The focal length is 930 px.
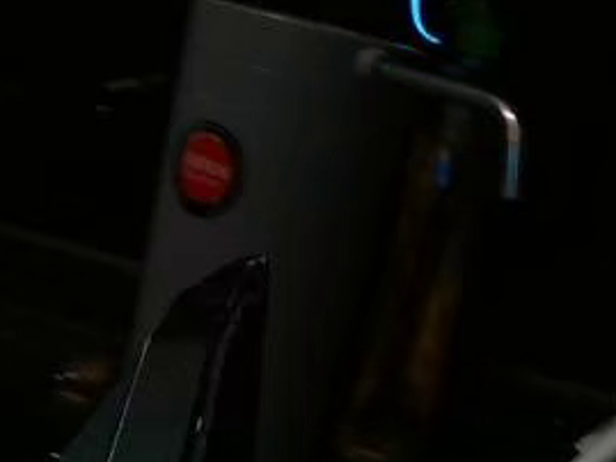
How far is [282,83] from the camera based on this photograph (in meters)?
0.443

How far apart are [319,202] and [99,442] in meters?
0.383

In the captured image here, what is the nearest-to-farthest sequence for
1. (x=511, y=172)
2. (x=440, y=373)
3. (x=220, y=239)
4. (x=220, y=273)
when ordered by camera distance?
(x=220, y=273) → (x=511, y=172) → (x=220, y=239) → (x=440, y=373)

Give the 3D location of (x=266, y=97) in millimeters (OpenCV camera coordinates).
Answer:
(-20, -65, 446)

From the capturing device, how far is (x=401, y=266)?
51.1 cm

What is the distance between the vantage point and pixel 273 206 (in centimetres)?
45.7

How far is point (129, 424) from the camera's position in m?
0.081

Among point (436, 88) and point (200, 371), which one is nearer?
point (200, 371)

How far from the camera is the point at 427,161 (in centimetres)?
49.8

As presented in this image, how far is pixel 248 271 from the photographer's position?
0.334 ft

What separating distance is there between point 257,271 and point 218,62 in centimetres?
36.4

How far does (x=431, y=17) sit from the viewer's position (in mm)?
566

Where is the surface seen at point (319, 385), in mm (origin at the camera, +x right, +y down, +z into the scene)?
(7, 82, 511)

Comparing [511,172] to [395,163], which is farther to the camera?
[395,163]

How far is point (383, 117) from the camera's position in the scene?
1.509ft

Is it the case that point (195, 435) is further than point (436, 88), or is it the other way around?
point (436, 88)

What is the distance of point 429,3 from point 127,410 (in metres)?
0.516

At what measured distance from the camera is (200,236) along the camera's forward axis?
1.540 ft

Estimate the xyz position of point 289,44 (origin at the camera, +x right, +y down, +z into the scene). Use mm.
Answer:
(-9, -90, 438)

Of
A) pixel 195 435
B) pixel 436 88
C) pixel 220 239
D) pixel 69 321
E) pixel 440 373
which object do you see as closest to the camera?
pixel 195 435

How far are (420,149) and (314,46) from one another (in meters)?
0.093

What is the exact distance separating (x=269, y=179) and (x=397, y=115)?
0.241 feet

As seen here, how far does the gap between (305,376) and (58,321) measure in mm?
221
